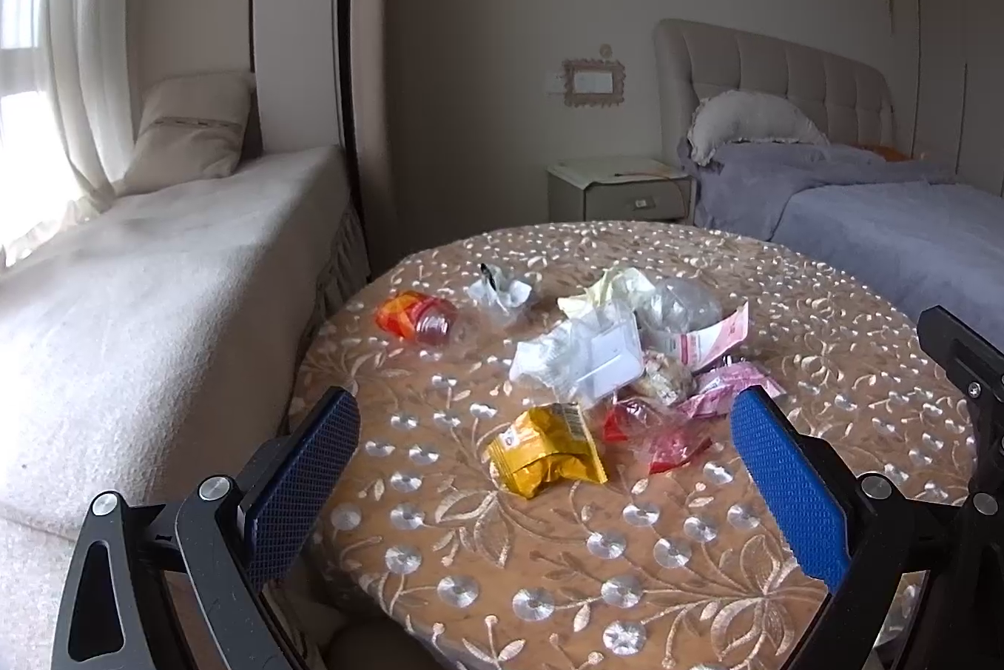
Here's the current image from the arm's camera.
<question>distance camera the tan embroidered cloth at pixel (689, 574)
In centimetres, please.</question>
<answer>22.8 cm</answer>
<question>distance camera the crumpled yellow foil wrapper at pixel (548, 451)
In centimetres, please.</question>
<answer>29.0 cm</answer>
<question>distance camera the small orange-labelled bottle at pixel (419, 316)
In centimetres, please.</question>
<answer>44.8 cm</answer>
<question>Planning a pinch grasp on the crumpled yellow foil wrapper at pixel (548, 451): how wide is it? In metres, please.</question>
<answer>0.077 m</answer>
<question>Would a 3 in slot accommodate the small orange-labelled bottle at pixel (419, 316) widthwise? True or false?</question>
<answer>true</answer>
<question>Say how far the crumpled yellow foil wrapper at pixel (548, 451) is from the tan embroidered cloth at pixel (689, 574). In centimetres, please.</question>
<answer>12.7 cm</answer>
